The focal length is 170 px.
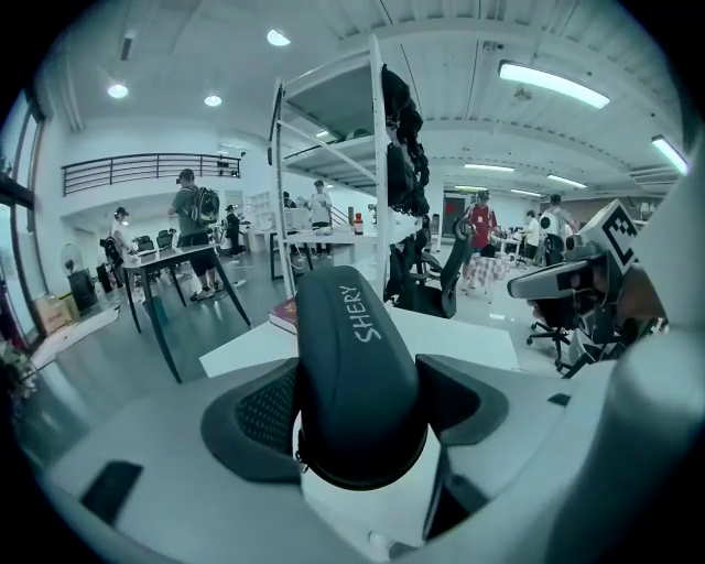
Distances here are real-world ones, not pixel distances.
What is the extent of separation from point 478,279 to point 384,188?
2.302 metres

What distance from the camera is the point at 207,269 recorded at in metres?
1.804

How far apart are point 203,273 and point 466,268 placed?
3.830 m

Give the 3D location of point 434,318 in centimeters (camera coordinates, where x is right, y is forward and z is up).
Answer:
(28.9, 56.4, -14.8)

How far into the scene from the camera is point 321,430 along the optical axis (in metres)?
0.069

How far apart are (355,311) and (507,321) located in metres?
2.624

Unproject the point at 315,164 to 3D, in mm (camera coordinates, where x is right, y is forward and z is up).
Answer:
(-232, 852, 669)

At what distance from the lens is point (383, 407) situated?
71 mm

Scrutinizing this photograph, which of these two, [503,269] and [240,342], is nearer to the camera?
[240,342]

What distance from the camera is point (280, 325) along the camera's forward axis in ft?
1.780

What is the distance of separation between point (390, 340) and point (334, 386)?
0.131ft

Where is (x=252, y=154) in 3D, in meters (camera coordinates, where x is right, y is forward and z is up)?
(-3.341, 4.181, 4.048)

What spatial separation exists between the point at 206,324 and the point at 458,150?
5.920 m

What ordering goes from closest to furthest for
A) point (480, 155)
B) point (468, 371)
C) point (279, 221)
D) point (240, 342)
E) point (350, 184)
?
point (468, 371), point (240, 342), point (279, 221), point (350, 184), point (480, 155)

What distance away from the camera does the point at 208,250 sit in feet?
3.221

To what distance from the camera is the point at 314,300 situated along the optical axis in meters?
0.111

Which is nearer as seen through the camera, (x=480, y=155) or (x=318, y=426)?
(x=318, y=426)

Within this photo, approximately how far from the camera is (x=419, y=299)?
1246 millimetres

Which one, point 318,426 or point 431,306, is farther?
point 431,306

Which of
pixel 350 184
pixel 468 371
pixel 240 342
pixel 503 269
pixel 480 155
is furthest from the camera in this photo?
pixel 480 155

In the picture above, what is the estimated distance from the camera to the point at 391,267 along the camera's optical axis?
0.678m

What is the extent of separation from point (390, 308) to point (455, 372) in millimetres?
596

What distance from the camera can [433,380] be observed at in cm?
7.3
